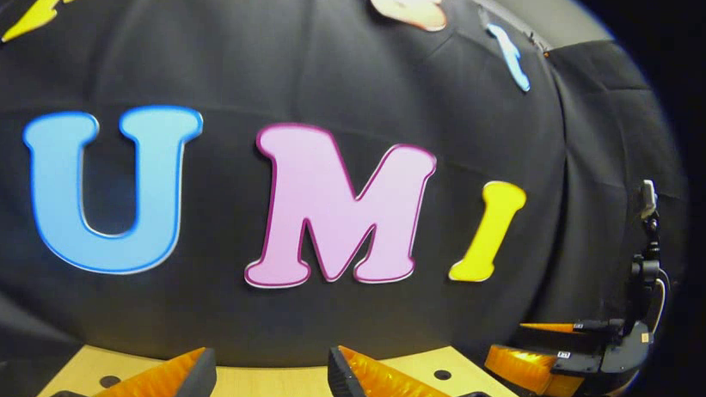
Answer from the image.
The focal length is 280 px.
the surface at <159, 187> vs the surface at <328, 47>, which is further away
The surface at <328, 47>.
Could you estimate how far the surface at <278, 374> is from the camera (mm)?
513 millimeters.
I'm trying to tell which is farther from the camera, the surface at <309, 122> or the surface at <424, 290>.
The surface at <424, 290>.
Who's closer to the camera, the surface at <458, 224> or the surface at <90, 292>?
The surface at <90, 292>.
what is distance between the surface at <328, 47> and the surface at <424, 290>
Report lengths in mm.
603 millimeters.
